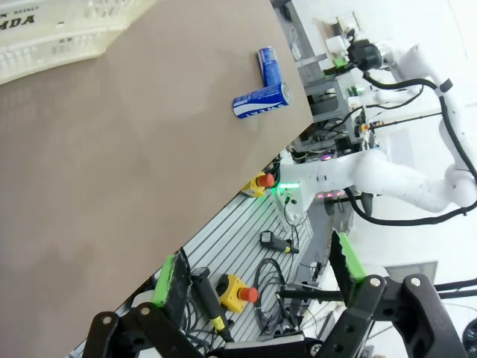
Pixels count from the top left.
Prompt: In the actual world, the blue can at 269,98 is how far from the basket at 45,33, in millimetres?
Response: Approximately 447 mm.

